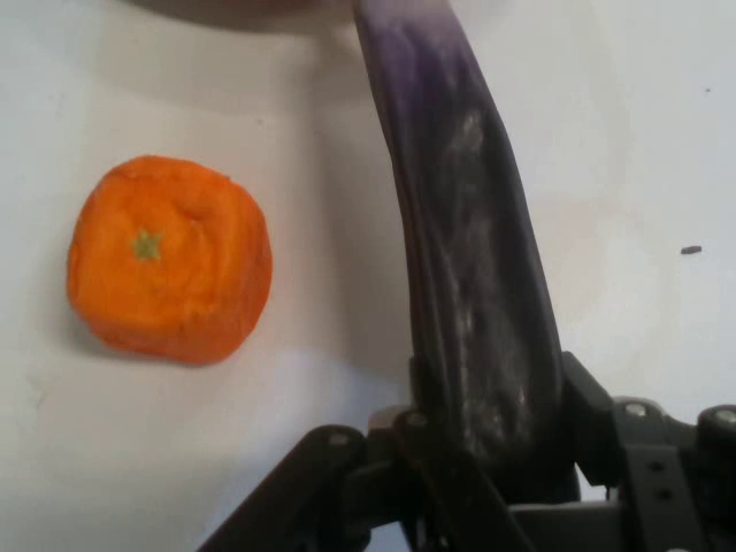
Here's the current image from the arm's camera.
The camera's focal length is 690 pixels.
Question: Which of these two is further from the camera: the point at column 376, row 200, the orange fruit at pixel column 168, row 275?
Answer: point at column 376, row 200

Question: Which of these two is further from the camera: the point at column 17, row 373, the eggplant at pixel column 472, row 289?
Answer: point at column 17, row 373

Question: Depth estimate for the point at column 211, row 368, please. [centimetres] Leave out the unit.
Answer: 23.6

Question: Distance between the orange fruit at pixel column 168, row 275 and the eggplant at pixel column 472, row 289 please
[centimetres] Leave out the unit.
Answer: 8.4

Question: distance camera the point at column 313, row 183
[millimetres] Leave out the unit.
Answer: 253

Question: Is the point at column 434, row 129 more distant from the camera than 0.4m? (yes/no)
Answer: No

